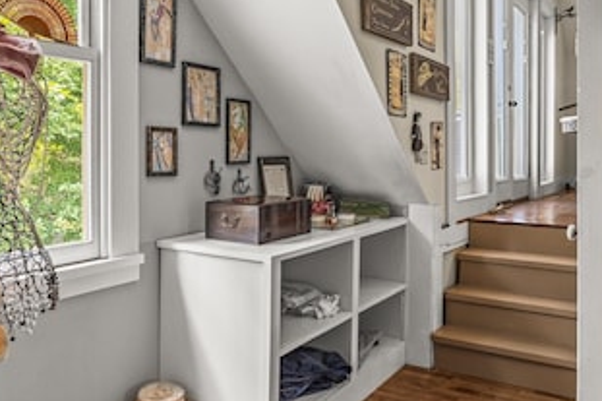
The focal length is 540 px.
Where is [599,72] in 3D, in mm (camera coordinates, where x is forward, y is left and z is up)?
(1300, -753, 324)

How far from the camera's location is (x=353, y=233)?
8.72 feet

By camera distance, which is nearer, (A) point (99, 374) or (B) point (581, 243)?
(B) point (581, 243)

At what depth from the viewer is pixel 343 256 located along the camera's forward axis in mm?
2744

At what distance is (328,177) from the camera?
3234mm

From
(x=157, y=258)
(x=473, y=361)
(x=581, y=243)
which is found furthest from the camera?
(x=473, y=361)

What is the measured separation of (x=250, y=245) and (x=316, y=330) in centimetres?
51

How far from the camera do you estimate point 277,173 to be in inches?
121

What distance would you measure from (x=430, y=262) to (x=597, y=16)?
1.95 m

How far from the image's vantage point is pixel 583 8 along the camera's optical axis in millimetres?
1319

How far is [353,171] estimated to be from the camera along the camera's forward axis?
309cm

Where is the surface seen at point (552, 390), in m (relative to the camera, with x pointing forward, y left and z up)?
(2.79, -1.29, -0.95)

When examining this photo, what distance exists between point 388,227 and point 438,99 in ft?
2.75

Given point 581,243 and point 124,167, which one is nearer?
point 581,243

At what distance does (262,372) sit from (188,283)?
0.49m

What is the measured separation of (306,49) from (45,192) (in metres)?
1.26

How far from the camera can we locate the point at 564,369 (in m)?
2.75

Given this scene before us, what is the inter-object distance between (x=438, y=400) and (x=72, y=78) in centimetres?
227

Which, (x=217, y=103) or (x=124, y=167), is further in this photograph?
(x=217, y=103)

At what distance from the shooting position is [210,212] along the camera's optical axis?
8.03 ft

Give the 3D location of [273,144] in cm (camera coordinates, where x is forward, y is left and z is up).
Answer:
(309, 15, 33)

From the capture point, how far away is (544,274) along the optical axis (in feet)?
9.98

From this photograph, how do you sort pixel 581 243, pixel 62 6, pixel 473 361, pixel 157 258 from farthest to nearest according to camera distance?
pixel 473 361 → pixel 157 258 → pixel 62 6 → pixel 581 243
